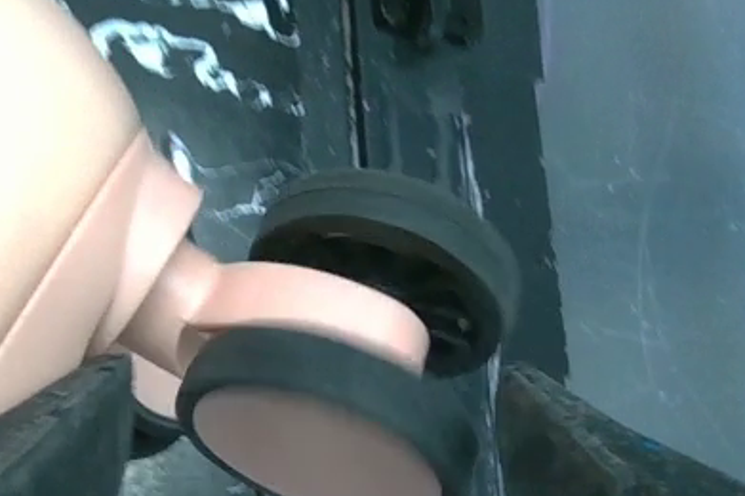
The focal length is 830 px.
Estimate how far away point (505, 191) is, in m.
0.47
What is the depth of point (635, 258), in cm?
50.5
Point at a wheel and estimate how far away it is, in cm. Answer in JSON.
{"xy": [343, 435], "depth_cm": 14.1}
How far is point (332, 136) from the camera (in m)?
0.43
